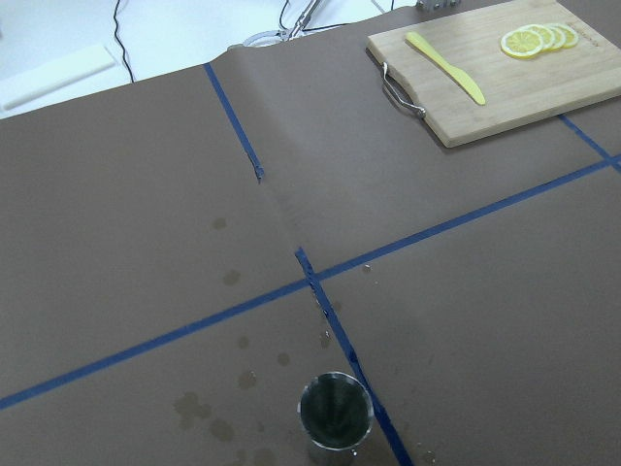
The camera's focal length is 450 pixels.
Can you tell if the point at (x=360, y=265) is closer to the camera than the point at (x=474, y=447)? Write 1 for yes and 0 for no. -> 0
how far behind the point at (x=44, y=442), depth-wise, is the point at (x=81, y=292)? I need it in centimeters. -> Around 8.0 cm deeper.
which is deeper the point at (x=182, y=444) or the point at (x=136, y=320) -> The point at (x=136, y=320) is more distant.
please estimate depth for the point at (x=225, y=415)
I need it in centimeters. -> The depth is 39.4 cm.
Please compute the straight-line distance between the point at (x=136, y=320) and the point at (x=44, y=442). I need it in centimeters. -> Looks like 12.5 cm.
From the point at (x=182, y=444), how far is the point at (x=474, y=447)? I need it in centimeters. -> My estimate is 24.5 cm.
